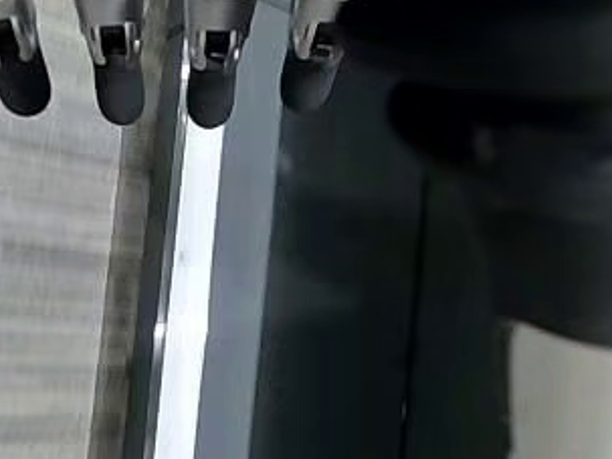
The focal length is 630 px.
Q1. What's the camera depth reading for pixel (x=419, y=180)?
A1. around 76.6 cm

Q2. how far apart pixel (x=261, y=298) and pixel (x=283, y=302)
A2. around 2.8 cm

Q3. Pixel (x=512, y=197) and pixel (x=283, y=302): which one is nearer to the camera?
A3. pixel (x=512, y=197)

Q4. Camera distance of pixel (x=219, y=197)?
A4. around 57.5 cm

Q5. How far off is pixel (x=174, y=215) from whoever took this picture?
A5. around 54.8 cm

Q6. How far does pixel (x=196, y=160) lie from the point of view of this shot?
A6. around 56.0 cm

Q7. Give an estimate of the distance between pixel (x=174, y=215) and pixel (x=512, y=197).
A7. around 50.4 cm

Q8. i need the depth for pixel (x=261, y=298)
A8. around 60.5 cm

